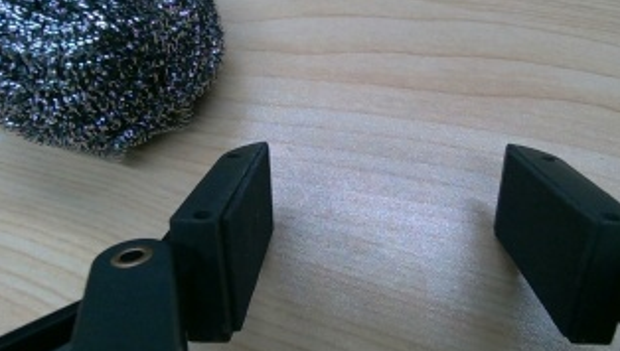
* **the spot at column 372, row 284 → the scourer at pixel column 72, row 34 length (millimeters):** 83
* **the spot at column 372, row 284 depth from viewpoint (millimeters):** 101
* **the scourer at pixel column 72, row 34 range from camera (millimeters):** 89
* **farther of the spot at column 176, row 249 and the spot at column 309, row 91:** spot at column 309, row 91
